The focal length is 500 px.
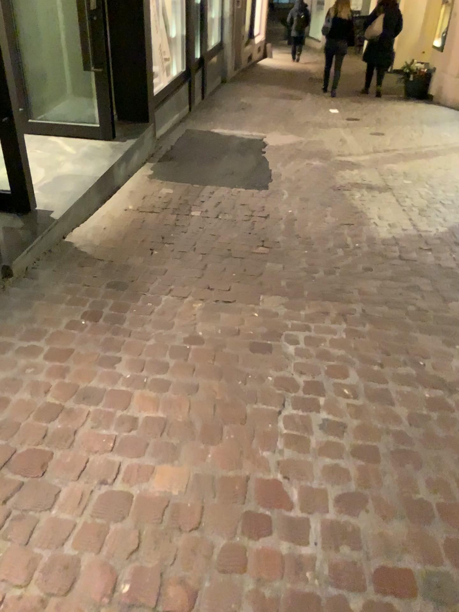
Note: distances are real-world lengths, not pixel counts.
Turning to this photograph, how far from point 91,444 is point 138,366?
0.42m

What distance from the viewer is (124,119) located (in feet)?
15.6

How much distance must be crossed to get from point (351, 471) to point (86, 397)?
0.92m

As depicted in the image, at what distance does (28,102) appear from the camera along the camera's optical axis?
14.2 ft

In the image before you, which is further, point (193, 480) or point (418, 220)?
point (418, 220)

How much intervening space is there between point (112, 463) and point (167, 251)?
1571 millimetres

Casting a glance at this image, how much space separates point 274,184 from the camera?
4094 mm

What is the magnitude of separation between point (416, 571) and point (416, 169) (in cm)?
413

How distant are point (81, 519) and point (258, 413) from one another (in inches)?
26.5

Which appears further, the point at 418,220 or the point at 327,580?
the point at 418,220

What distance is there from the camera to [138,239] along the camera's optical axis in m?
3.01

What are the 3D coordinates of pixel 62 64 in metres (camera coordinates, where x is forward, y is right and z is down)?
(4.10, -1.36, -1.91)

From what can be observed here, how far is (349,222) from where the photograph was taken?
3.48 m

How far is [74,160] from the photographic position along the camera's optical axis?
12.5 feet

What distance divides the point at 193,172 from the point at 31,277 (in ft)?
6.92

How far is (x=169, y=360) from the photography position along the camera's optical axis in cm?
198

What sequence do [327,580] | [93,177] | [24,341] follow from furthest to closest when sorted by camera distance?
1. [93,177]
2. [24,341]
3. [327,580]

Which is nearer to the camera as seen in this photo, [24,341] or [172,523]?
[172,523]

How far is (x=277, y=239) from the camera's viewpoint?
314 cm

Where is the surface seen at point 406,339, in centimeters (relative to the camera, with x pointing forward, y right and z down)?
(224, 79, 18)

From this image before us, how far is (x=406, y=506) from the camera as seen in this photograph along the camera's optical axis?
1460mm

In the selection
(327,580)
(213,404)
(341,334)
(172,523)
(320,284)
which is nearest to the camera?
(327,580)

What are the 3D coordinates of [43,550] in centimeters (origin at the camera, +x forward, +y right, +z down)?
(126, -47, 63)
